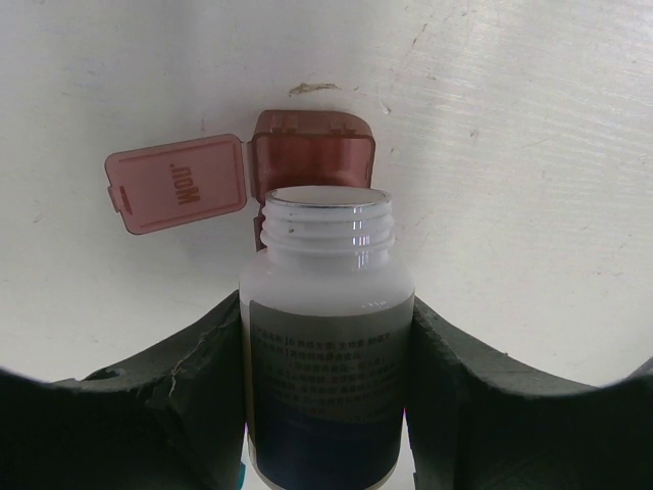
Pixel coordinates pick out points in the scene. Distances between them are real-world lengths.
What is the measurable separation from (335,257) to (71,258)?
0.463 ft

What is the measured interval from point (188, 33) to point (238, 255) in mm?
91

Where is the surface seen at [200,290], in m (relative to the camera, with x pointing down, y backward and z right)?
(0.020, -0.194, -0.061)

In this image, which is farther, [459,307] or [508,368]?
[459,307]

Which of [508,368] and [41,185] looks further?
[41,185]

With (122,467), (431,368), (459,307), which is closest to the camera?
(122,467)

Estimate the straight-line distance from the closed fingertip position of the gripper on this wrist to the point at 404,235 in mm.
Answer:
49

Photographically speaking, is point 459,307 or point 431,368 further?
point 459,307

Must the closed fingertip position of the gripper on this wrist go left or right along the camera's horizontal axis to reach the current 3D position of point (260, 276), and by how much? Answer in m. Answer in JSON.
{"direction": "left", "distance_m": 0.017}

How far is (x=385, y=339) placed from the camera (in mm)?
101

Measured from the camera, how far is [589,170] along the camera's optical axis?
156 millimetres

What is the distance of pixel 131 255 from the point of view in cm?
17.7

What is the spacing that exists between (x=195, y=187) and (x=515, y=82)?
0.110 meters

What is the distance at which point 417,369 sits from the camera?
0.352ft

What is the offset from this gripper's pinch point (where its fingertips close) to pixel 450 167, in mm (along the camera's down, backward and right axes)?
(-49, -4, 47)

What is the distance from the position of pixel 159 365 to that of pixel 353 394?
0.156ft

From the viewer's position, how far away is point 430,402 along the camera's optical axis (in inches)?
3.76

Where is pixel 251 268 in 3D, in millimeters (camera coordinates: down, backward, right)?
(5, -108, -20)

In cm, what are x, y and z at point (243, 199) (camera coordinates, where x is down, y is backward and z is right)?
(-1.7, -13.4, -2.8)

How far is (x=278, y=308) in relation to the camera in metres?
0.098

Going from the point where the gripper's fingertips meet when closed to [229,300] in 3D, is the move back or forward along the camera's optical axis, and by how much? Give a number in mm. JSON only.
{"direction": "back", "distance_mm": 23}

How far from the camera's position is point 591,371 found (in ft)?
0.838

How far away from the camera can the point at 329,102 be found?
135mm

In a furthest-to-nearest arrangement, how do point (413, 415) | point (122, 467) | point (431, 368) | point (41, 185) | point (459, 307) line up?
point (459, 307), point (41, 185), point (413, 415), point (431, 368), point (122, 467)

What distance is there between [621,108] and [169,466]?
173 millimetres

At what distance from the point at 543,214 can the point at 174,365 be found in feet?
0.517

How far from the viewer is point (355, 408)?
102mm
